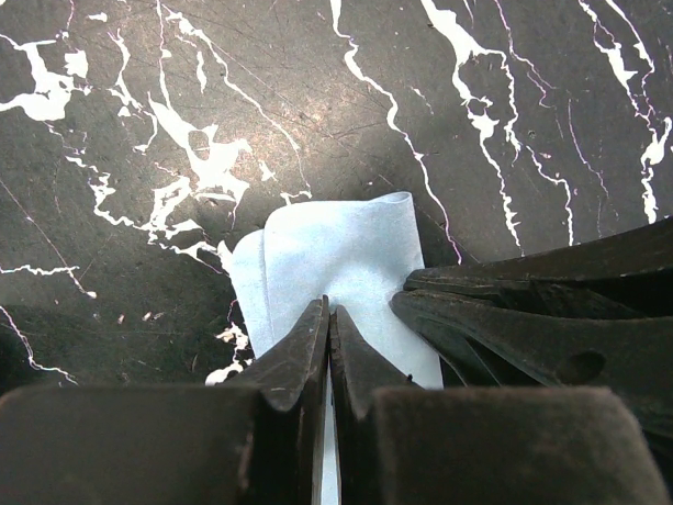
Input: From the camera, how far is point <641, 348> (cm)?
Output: That's 6.9 cm.
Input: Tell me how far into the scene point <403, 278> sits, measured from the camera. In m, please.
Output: 0.154 m or so.
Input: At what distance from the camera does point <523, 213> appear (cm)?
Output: It's roughly 16.8 cm from the lens.
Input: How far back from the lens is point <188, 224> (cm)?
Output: Roughly 13.9 cm from the viewpoint.
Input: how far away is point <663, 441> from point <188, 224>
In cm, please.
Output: Best guess: 12.8 cm.
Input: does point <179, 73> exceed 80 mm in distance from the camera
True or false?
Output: True
